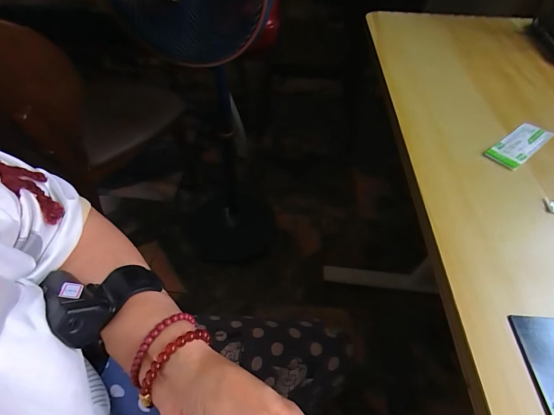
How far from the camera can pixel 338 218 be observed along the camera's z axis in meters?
1.37

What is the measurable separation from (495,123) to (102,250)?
1.584 feet

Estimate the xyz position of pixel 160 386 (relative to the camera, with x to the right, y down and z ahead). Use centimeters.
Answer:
(-8.6, 13.2, 22.2)

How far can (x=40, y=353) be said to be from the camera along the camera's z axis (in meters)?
0.19

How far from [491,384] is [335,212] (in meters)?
1.19

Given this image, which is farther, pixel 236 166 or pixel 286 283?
pixel 236 166

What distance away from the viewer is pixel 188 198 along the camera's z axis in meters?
1.37

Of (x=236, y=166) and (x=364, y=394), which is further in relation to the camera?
(x=236, y=166)

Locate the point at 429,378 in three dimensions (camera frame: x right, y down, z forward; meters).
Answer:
(0.446, 0.502, 0.913)

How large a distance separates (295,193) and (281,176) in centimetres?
10.8

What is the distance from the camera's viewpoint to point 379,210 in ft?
4.44

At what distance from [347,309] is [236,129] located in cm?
100.8

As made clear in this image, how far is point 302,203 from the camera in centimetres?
139.6

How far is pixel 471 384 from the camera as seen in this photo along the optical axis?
0.20m

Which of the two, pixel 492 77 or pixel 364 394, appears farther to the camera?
pixel 364 394

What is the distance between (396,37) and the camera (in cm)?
46.4

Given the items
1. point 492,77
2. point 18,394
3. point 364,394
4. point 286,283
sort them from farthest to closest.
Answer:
point 286,283 > point 364,394 > point 492,77 > point 18,394

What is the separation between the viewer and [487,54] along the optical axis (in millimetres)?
480

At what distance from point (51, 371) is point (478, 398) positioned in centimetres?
27.0

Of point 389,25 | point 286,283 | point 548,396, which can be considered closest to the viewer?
point 548,396

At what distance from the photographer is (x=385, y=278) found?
1.09 m

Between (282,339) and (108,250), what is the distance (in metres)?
0.30

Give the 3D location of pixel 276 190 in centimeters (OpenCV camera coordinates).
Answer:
(-0.5, -7.4, 140.8)
